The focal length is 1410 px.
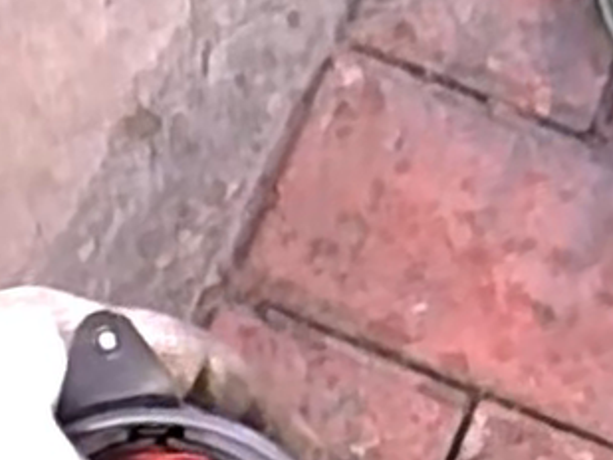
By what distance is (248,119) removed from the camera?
1.917ft

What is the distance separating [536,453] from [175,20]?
23.1 cm

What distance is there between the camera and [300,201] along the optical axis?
1.889 feet

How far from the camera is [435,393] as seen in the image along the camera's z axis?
0.559m

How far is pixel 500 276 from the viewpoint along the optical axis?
0.574 meters

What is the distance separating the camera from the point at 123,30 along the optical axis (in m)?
0.589

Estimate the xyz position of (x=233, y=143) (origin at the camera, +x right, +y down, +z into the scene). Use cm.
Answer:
(-3.0, -3.5, 58.0)

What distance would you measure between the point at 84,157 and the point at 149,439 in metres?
0.238

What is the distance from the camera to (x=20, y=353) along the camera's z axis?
0.334m

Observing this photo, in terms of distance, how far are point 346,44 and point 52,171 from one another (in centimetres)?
13.5

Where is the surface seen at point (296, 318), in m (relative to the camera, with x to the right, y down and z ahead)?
(-0.004, 0.036, 0.566)

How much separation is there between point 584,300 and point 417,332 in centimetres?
6.9

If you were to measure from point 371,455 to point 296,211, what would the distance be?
10.4cm

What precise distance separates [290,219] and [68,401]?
0.237 meters

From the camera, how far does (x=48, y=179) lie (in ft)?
1.860

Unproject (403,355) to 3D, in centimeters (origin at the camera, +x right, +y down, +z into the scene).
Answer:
(3.9, 5.0, 56.3)

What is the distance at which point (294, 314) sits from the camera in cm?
56.6

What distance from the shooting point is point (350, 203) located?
578 millimetres
